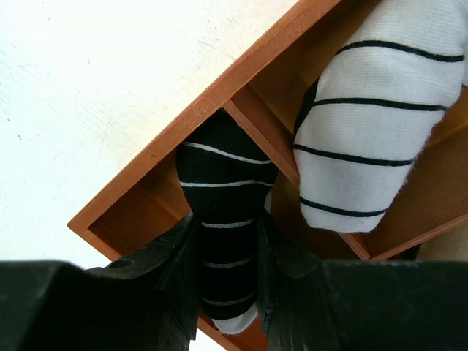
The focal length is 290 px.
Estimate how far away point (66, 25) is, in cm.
12.9
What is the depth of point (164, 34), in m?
0.126
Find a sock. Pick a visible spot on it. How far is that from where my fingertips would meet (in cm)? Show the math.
Where the fingertips would meet: at (229, 209), depth ≈ 14.9 cm
Sock: at (369, 113), depth ≈ 8.3 cm
Forward = object depth - fingertip depth = 8.3 - 14.9 = -6.6 cm
Right of the fingertips ≈ 4.3 cm
Down from the fingertips ≈ -3.6 cm
Straight-line distance = sqrt(forward^2 + right^2 + down^2) = sqrt((-6.6)^2 + 4.3^2 + (-3.6)^2) = 8.7 cm
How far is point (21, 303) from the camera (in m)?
0.031
